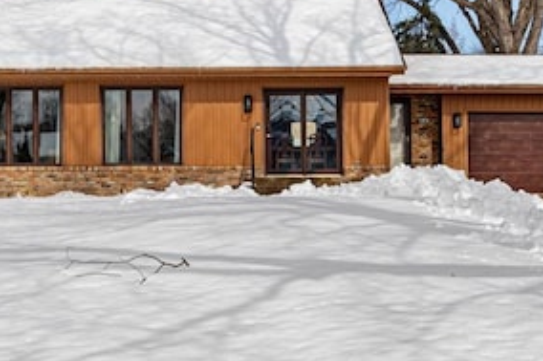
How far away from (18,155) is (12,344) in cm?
1101

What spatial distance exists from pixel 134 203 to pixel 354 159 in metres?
4.94

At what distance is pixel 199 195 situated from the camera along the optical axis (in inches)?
470

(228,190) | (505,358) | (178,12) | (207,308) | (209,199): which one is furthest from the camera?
(178,12)

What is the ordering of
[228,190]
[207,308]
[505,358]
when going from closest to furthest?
[505,358]
[207,308]
[228,190]

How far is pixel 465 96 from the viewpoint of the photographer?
613 inches

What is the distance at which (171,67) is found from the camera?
45.3 ft

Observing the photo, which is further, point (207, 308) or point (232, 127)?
point (232, 127)

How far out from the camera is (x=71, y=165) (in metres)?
14.5

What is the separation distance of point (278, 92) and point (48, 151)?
4627mm

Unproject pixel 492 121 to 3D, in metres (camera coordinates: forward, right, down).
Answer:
(15.68, 4.80, -1.29)

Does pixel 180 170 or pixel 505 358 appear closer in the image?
pixel 505 358

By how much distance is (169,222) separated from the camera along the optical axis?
819 cm

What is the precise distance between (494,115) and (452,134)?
1029 millimetres

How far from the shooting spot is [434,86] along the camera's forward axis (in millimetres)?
15264

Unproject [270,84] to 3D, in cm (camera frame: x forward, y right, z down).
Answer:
(1434, -1, -188)

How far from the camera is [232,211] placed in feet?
29.6

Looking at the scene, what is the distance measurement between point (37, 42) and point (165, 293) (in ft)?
34.8

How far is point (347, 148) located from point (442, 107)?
275 centimetres

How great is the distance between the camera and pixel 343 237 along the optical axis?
7145 mm

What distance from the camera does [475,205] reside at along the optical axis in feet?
30.9

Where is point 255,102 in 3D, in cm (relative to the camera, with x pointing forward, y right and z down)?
(1435, -31, -154)

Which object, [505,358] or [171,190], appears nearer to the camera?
[505,358]
